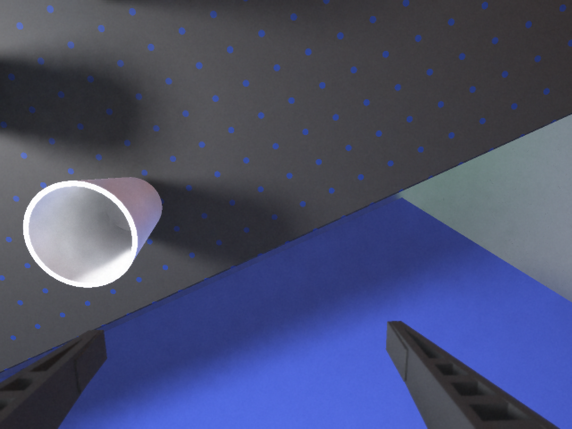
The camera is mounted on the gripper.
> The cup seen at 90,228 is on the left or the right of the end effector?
Left, no doubt.
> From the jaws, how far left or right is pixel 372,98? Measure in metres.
0.089 metres right.
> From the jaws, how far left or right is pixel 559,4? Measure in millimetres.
That's 225 millimetres right.
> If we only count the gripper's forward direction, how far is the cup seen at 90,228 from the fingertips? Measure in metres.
About 0.147 metres.
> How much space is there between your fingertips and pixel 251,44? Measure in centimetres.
About 22.2 centimetres.
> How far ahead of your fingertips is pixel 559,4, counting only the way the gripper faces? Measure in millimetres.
Estimated 160 millimetres.
